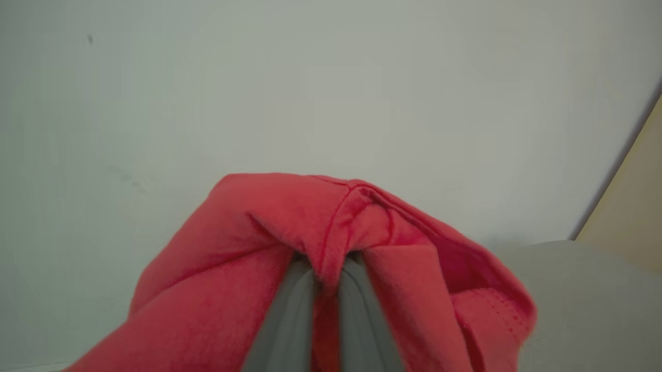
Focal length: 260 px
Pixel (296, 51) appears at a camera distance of 32.4 centimetres.
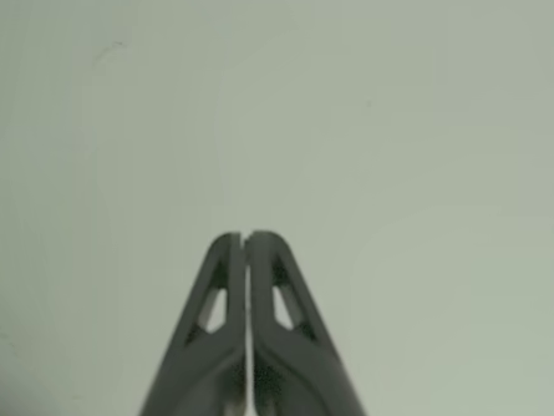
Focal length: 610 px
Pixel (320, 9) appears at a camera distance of 53.6 centimetres.
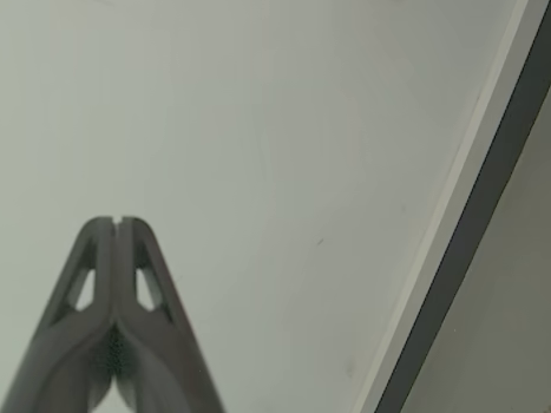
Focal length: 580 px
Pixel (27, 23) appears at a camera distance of 48.5 centimetres.
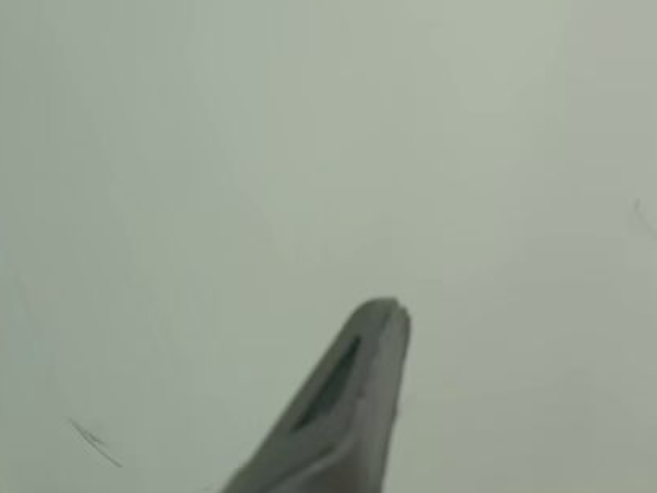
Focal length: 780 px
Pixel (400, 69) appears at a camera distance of 55.8 centimetres.
